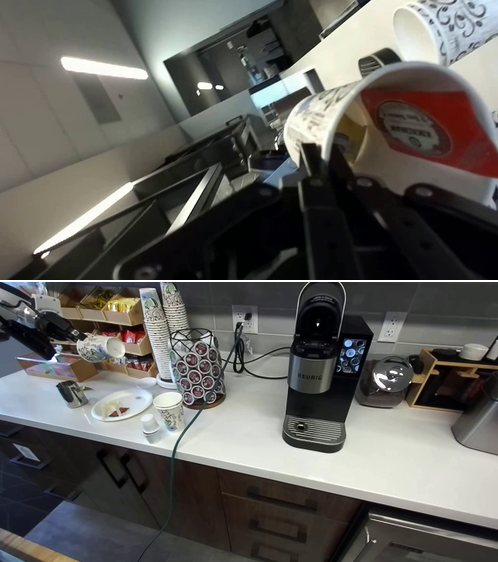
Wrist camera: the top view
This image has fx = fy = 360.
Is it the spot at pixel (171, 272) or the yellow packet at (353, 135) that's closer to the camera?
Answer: The spot at pixel (171, 272)
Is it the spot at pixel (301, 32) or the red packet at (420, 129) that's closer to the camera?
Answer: The red packet at (420, 129)
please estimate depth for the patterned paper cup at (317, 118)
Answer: 180 mm
